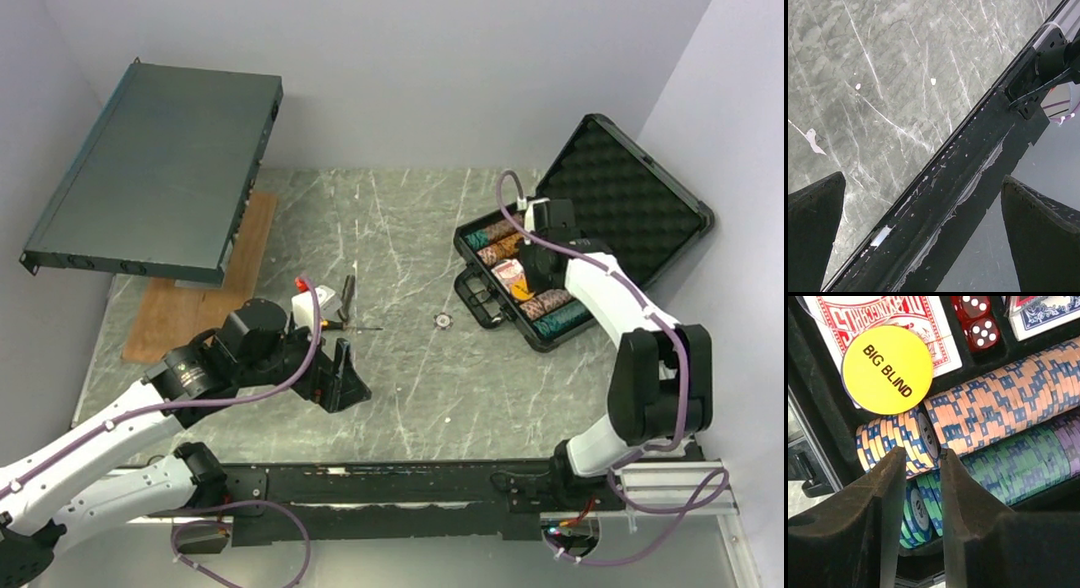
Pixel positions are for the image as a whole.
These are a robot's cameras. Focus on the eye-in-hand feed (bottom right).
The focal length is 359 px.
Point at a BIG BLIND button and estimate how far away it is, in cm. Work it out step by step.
Position in the image: (888, 370)
Edge pixels: (845, 389), (928, 351)
Size in the image = sqrt((928 - 845)**2 + (389 - 351)**2) = 91 px
Actual size ~ 4.8 cm
Distance from the camera = focal length * actual size / size in the image = 359 * 4.8 / 91 = 18.9 cm
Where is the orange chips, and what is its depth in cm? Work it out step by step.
Position in the image: (1040, 387)
Edge pixels: (1032, 354), (1058, 414)
Size in the image = sqrt((1058 - 1032)**2 + (414 - 354)**2) = 65 px
Actual size ~ 3.8 cm
Distance from the camera = focal length * actual size / size in the image = 359 * 3.8 / 65 = 21.0 cm
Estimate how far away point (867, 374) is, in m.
0.189
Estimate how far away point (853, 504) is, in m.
0.084
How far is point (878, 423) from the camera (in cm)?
20.3
